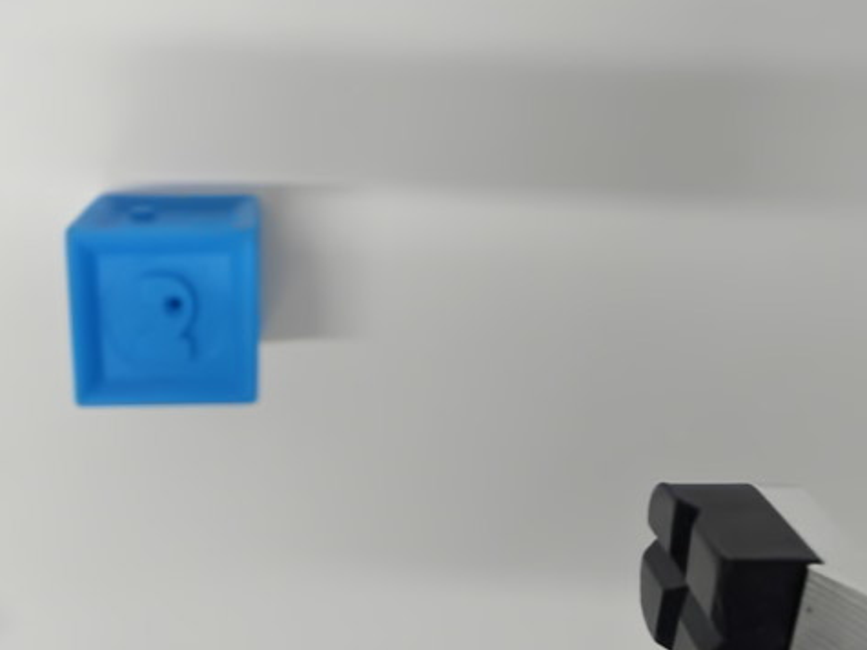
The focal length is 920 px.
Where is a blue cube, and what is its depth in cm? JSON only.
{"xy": [163, 266], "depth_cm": 26.0}
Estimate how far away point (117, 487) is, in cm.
32.7
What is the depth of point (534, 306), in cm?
31.5
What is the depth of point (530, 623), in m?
0.343
